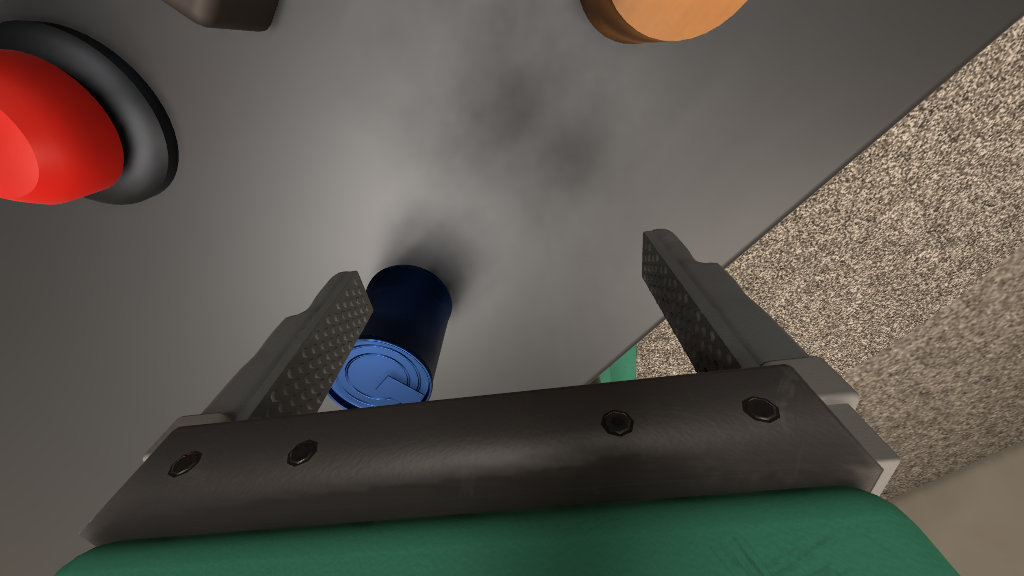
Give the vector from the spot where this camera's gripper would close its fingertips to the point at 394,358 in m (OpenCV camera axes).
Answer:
(-0.058, 0.044, 0.052)

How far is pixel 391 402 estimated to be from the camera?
22.3cm

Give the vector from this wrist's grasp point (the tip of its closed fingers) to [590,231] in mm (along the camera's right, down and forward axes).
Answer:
(56, -31, 95)

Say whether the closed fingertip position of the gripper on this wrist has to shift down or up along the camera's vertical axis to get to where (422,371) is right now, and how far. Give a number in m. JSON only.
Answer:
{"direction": "down", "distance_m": 0.052}

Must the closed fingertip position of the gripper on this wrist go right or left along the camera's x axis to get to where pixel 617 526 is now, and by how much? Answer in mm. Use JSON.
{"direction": "right", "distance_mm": 17}

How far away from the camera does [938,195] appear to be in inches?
43.53

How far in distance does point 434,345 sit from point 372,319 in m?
0.038

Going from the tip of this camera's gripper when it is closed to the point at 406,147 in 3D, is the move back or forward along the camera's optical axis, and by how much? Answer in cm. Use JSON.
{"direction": "forward", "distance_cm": 6.9}

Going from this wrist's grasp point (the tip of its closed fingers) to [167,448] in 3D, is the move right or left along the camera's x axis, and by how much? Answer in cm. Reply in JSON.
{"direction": "left", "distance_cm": 5.6}

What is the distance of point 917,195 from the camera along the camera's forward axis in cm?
110.6

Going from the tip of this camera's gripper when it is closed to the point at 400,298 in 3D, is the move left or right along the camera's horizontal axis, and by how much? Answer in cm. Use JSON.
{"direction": "left", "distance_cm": 6.2}

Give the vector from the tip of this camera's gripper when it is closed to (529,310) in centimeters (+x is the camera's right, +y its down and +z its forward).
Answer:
(1.8, 2.2, 12.8)

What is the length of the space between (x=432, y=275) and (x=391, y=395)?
8.4cm

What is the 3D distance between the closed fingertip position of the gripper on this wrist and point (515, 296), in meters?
0.123

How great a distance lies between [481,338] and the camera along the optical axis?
0.295 m

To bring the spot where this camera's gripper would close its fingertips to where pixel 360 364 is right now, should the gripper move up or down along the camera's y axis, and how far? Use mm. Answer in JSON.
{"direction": "down", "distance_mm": 47}

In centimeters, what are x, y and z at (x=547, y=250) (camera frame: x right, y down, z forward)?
(2.4, -2.5, 25.5)

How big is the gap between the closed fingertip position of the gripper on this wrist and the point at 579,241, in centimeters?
11.3

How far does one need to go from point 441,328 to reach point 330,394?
7.2 centimetres

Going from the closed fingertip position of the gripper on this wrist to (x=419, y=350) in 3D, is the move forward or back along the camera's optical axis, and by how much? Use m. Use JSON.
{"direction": "forward", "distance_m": 0.054}
